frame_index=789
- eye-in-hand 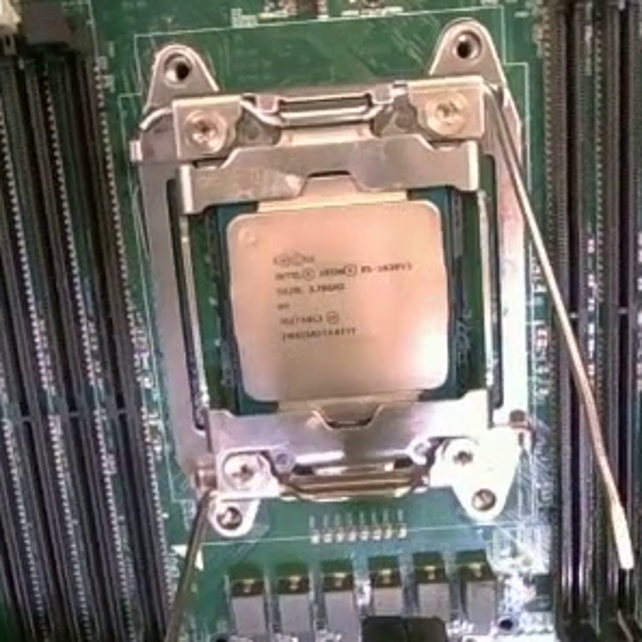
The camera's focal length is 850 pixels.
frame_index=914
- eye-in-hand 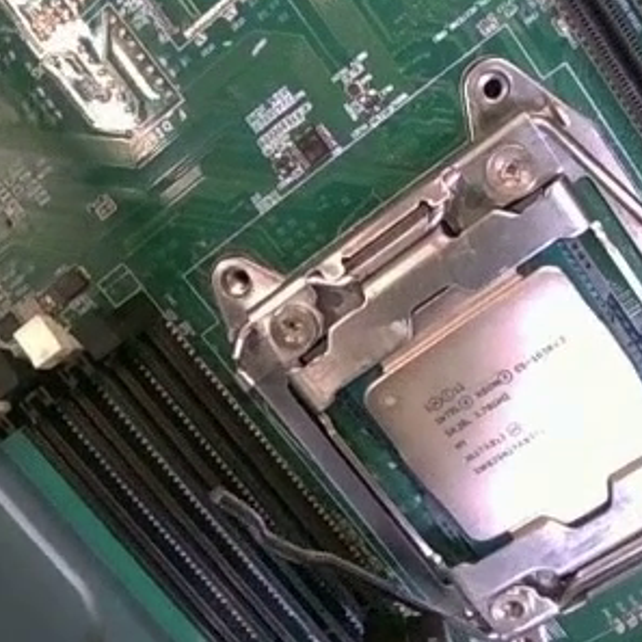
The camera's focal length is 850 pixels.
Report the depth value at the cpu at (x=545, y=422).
15.2 cm

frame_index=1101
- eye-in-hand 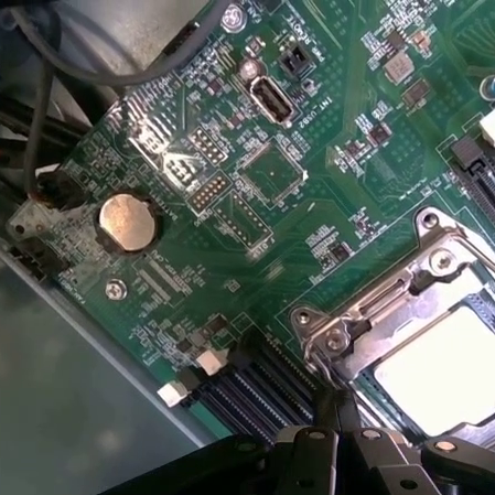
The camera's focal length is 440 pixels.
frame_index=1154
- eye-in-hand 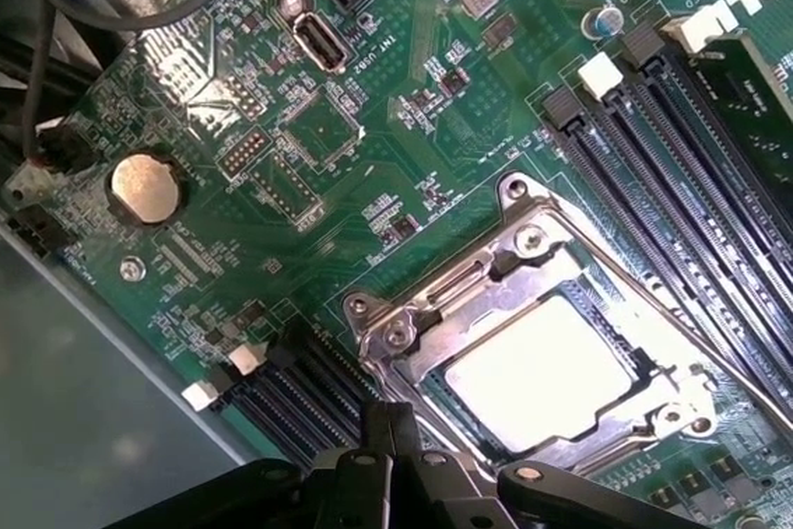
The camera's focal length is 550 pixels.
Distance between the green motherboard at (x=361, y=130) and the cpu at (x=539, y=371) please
8.5 cm

